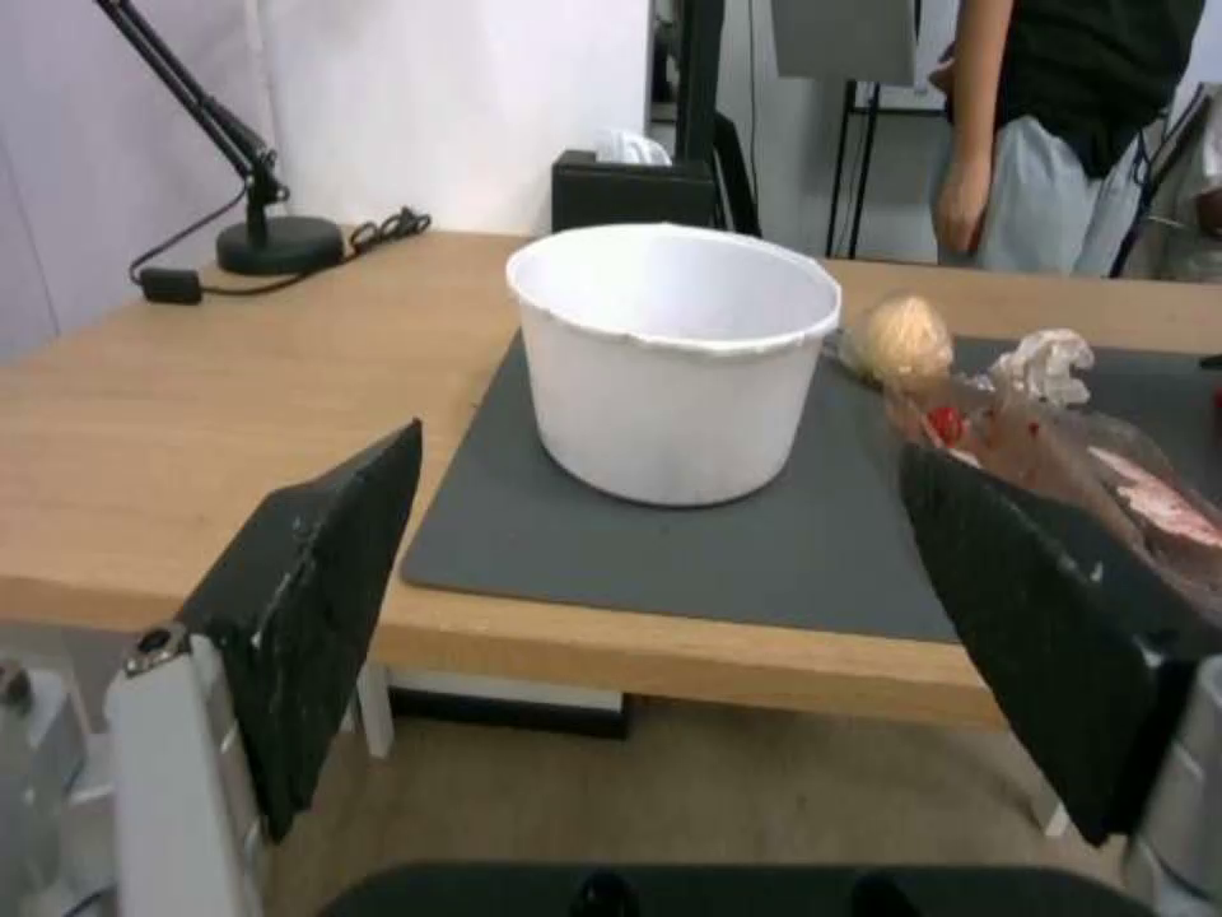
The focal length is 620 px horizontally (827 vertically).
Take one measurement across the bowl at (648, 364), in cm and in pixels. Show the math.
Real size ≈ 18.2 cm
Edges: (526, 364), (816, 364)
Size in the image = 816 - 526 = 290 px
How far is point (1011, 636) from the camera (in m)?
0.09
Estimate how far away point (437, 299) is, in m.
0.69
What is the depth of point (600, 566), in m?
0.35
